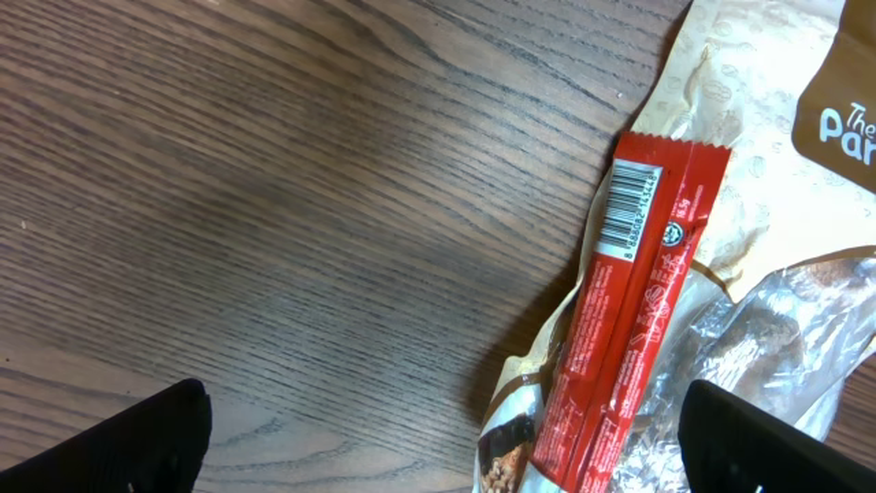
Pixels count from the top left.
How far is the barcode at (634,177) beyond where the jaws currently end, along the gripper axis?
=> About 7.3cm.
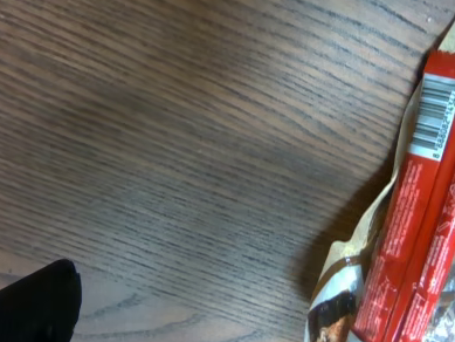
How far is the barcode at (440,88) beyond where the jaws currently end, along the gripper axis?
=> About 7.4cm.
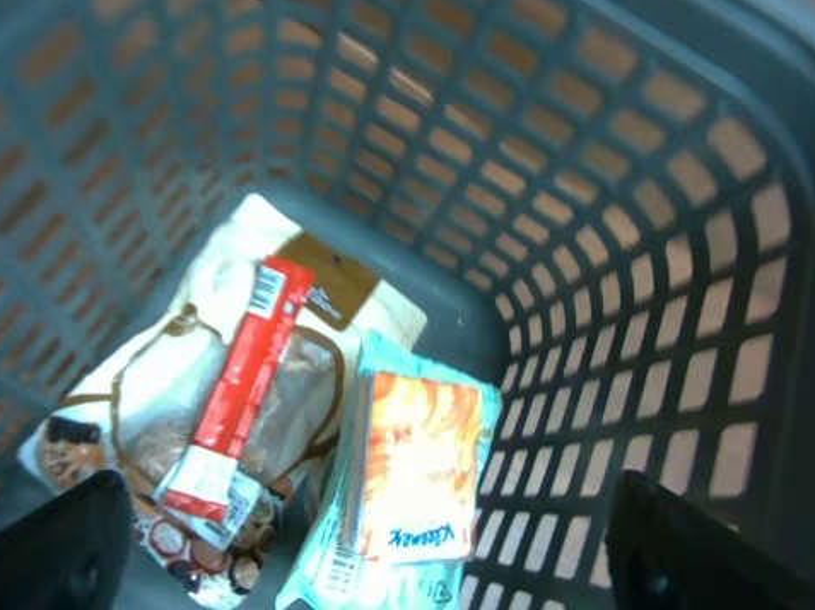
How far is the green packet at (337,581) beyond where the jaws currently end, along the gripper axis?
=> About 9.1cm.
